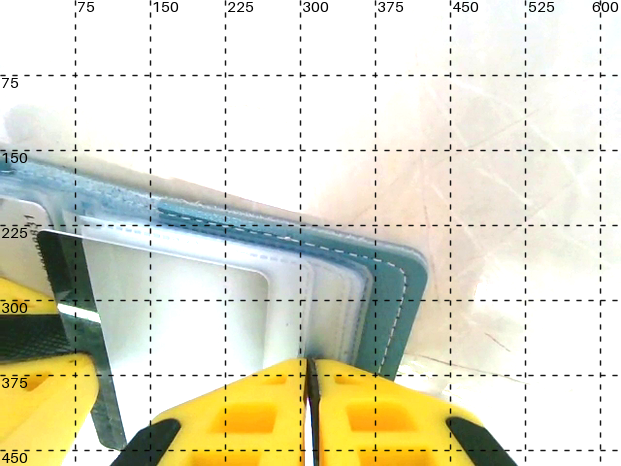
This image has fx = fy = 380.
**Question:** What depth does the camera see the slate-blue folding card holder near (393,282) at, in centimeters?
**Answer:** 7.7 centimetres

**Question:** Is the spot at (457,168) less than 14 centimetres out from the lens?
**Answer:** Yes

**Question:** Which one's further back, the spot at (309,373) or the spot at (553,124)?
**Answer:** The spot at (309,373)

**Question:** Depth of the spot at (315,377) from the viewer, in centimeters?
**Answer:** 7.8 centimetres

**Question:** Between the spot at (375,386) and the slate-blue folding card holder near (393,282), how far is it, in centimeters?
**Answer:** 2.1 centimetres

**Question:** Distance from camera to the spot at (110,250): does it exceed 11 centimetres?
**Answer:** No

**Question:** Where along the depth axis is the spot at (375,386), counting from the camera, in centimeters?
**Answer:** 7.3 centimetres

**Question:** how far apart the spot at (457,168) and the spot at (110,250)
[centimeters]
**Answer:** 7.4 centimetres

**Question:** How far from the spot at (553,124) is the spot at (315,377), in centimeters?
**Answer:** 6.1 centimetres

